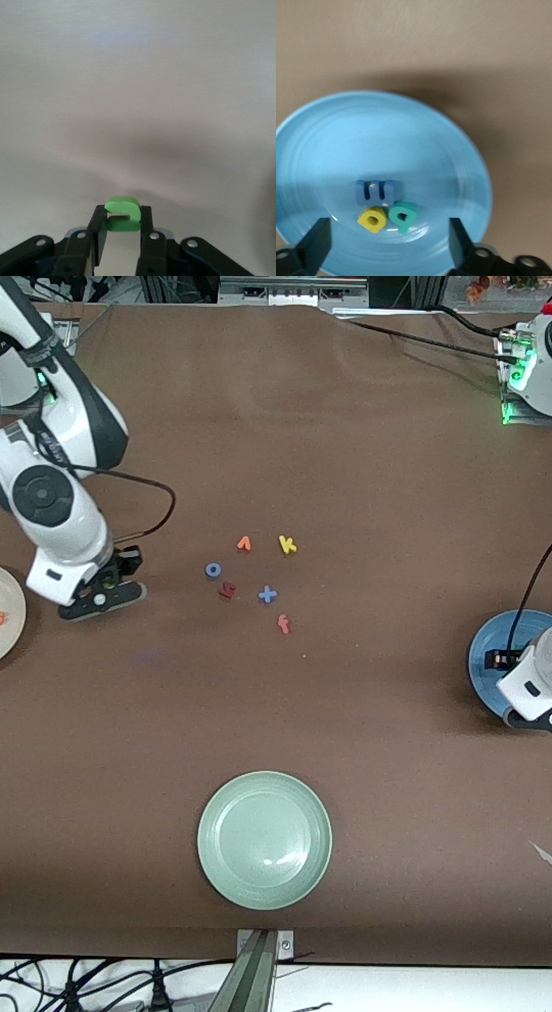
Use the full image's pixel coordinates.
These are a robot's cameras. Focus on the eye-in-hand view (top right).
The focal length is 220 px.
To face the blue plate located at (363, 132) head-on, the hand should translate 1.0in left and 2.6in up.
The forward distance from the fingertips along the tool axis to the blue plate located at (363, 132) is 1.2in.
